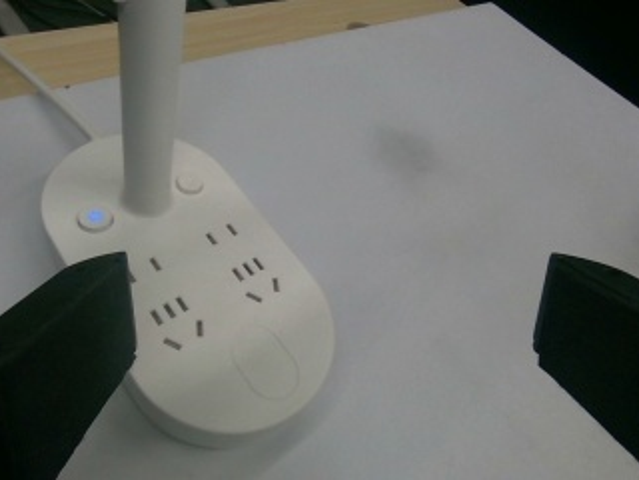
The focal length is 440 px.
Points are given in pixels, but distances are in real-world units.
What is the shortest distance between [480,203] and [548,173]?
105mm

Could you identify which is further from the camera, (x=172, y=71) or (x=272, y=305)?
(x=272, y=305)

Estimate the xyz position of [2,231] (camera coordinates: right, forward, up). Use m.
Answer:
(-0.165, 0.215, 0.005)

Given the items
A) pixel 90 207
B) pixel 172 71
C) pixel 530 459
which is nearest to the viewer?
pixel 172 71

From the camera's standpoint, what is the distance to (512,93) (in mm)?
481

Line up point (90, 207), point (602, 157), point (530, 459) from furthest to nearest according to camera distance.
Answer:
point (602, 157) → point (530, 459) → point (90, 207)

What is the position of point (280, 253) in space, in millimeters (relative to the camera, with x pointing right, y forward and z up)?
(-21, 226, -7)

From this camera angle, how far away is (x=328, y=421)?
21.8 centimetres

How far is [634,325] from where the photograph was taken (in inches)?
2.87

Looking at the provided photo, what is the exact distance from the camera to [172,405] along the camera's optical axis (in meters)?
0.168

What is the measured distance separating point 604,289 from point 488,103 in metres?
0.420

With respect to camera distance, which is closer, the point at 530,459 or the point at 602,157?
the point at 530,459

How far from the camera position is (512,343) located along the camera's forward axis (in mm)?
284

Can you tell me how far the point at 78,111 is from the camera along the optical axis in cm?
27.6

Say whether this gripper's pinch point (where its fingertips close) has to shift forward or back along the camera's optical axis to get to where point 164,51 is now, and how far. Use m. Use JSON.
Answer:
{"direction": "forward", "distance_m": 0.033}

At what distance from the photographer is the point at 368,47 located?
0.443 meters

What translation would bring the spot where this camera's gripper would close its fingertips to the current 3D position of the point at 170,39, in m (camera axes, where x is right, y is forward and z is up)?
(-0.054, 0.031, 0.076)

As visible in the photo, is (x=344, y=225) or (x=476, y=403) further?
(x=344, y=225)

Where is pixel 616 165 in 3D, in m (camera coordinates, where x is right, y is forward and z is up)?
(0.303, 0.460, 0.077)

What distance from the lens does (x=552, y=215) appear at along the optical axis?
377 millimetres

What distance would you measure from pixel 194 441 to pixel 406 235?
19.3 cm

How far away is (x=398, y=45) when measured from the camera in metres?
0.466

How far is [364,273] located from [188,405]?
0.465 ft

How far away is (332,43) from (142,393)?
37.1 cm

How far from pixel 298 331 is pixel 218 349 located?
39 millimetres

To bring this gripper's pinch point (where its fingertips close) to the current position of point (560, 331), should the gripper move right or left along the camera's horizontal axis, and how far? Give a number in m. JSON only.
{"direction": "right", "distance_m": 0.044}

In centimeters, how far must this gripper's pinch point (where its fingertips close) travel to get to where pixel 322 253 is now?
16.2
